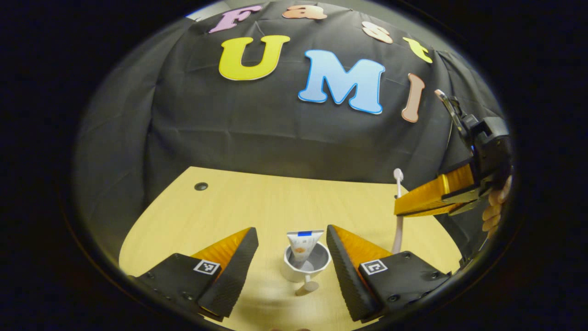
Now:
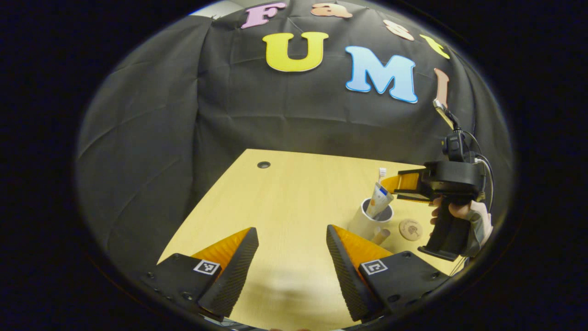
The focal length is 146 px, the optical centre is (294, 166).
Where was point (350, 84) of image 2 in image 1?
[303, 93]
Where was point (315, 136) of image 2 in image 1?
[260, 153]
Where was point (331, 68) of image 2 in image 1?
[286, 75]
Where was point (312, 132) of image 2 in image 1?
[257, 149]
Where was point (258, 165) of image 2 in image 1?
[195, 187]
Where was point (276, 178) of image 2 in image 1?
[212, 201]
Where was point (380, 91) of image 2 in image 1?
[338, 101]
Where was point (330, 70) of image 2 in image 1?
[284, 77]
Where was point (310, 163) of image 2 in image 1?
[251, 185]
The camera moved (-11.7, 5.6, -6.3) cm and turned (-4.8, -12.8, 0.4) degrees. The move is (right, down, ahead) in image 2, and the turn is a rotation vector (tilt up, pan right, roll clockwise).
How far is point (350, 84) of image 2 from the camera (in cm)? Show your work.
In image 1: (303, 93)
Lens distortion: too large to triangulate
Depth ≈ 57.0 cm
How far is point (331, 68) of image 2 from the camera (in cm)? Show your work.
In image 1: (286, 75)
Lens distortion: too large to triangulate
Depth ≈ 55.0 cm
